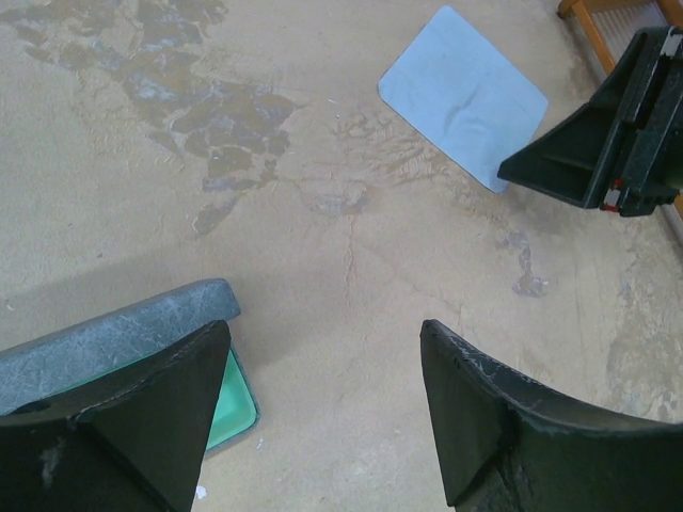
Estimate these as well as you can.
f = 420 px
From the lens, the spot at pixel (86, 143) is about 23.7 cm away.
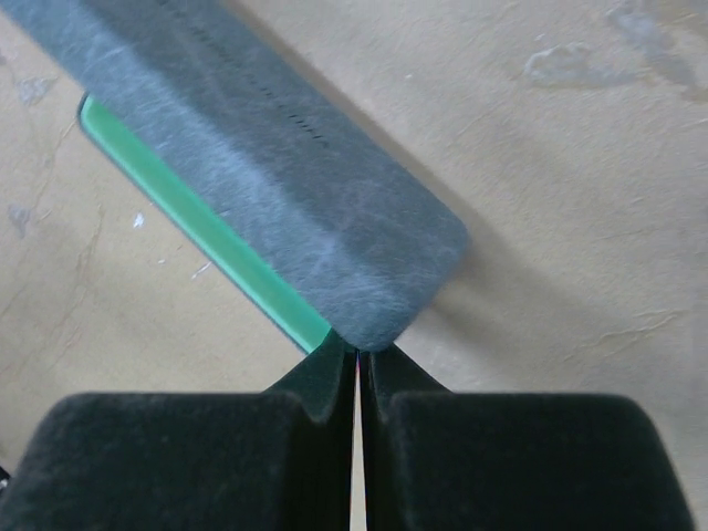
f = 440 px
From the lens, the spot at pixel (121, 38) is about 10.1 cm away.
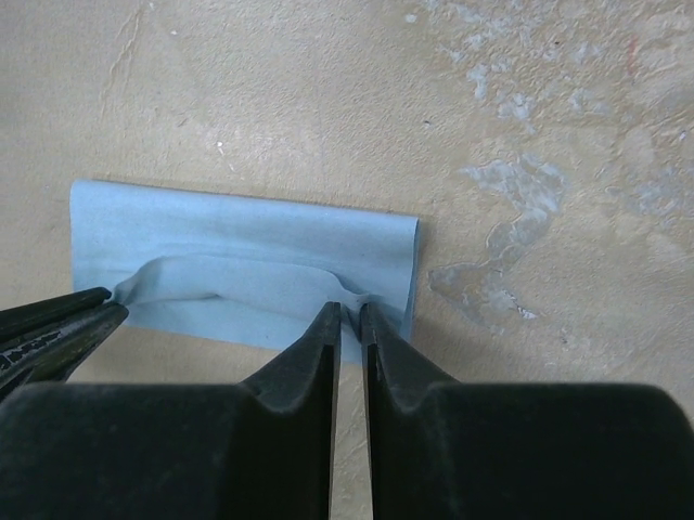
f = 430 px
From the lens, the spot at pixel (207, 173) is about 15.9 cm away.
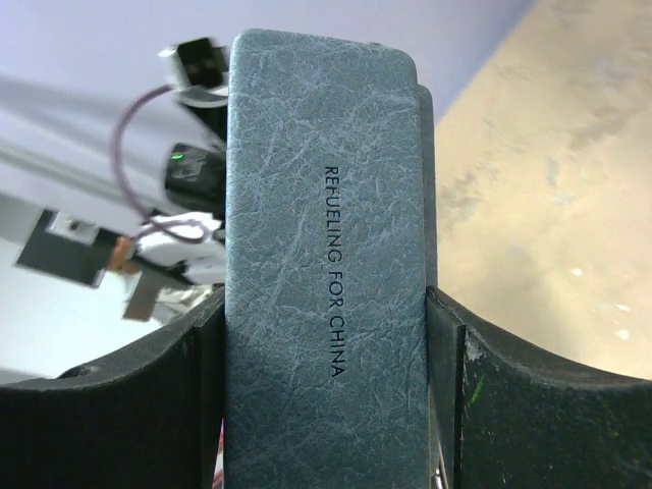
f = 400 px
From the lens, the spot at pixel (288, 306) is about 12.0 cm away.
